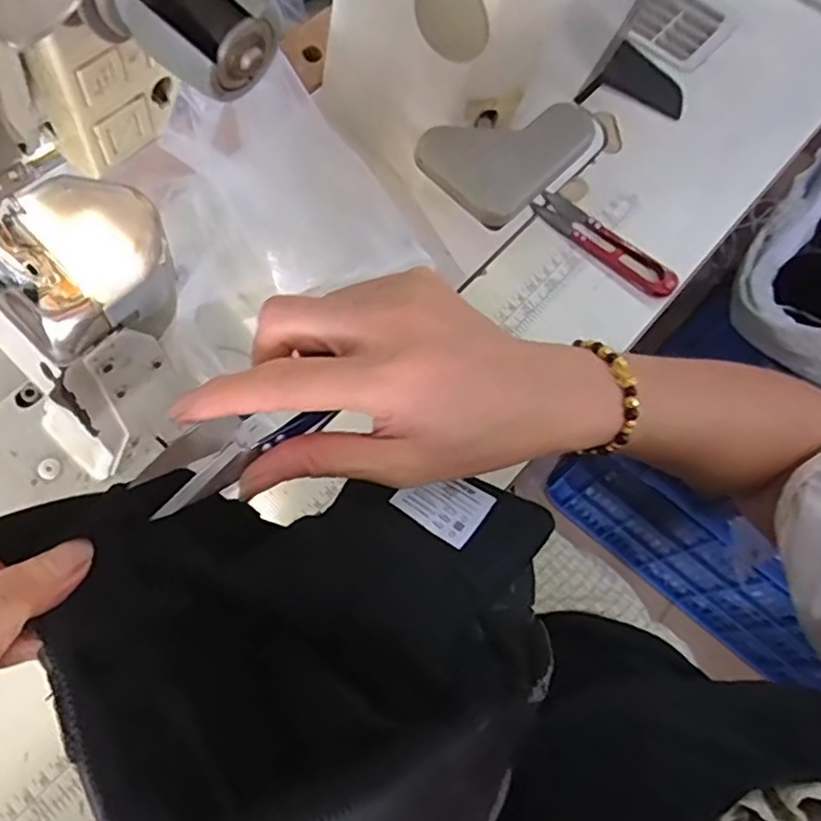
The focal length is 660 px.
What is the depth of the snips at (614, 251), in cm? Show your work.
Edges: (534, 201), (671, 294)
Physical size: about 11.9 cm
Size in the image = sqrt((671 - 534)^2 + (294 - 201)^2) = 166 px
Distance = focal length * physical size / size in the image = 660 * 11.9 / 166 = 47.3 cm
